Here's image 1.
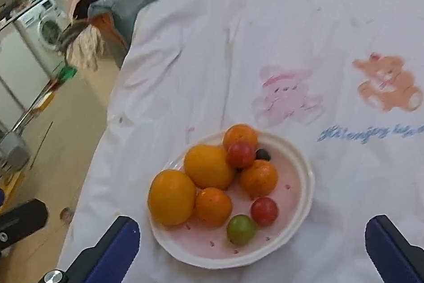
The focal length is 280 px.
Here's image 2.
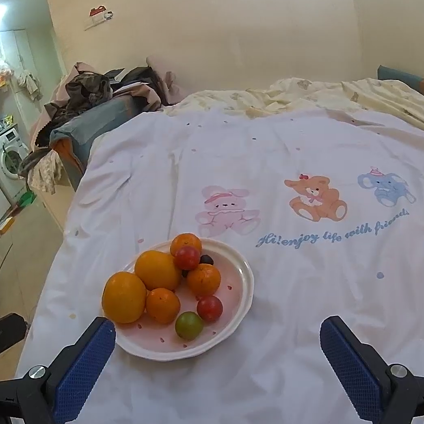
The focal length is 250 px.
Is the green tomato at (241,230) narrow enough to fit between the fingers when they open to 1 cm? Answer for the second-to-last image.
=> nope
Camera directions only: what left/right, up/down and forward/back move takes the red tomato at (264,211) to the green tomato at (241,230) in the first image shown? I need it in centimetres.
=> left: 2.4 cm, down: 1.8 cm and back: 1.0 cm
